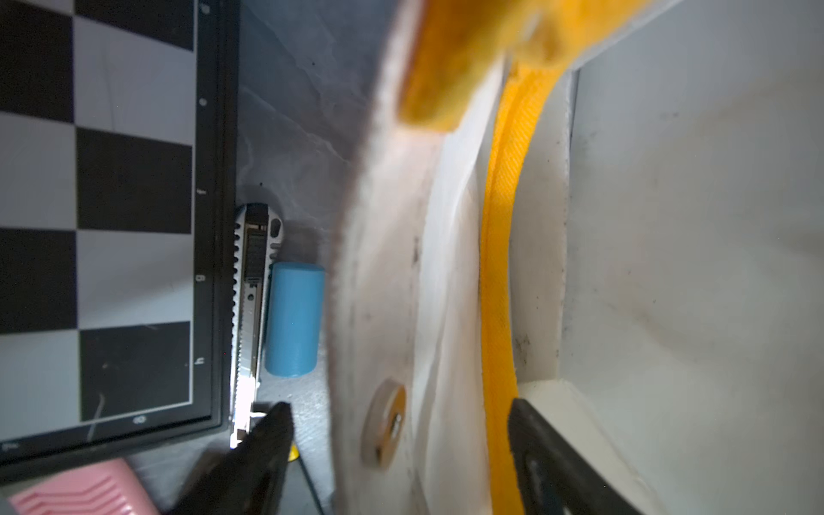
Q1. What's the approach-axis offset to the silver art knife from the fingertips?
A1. 6.6 cm

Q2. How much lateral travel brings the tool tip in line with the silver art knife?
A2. left: 8.5 cm

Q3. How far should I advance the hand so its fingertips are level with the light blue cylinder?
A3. 6.5 cm

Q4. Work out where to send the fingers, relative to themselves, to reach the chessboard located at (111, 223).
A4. left: 11.4 cm, then up: 4.7 cm, then forward: 4.2 cm

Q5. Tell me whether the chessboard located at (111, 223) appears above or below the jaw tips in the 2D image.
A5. above

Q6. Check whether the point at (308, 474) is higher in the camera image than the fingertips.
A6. no

